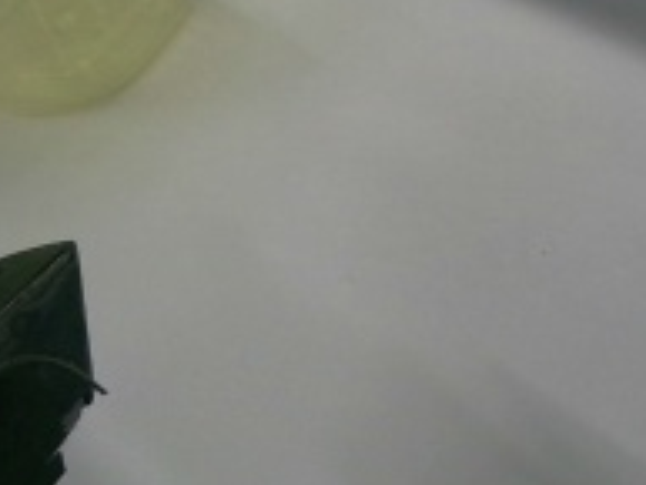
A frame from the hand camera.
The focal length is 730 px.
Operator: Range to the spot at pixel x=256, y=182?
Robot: The depth is 17.5 centimetres.
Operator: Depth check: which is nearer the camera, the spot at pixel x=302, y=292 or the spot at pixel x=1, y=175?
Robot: Going with the spot at pixel x=302, y=292.
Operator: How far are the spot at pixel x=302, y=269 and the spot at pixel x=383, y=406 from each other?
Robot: Close to 3.6 centimetres.
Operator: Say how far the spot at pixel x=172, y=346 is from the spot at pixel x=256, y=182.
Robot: Just about 4.4 centimetres.
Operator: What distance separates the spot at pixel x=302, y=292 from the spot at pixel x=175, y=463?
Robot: The distance is about 4.3 centimetres.
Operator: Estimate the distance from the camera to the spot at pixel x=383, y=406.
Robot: It's about 14.2 centimetres away.
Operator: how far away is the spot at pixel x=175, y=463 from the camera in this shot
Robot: I'd estimate 14.2 centimetres.
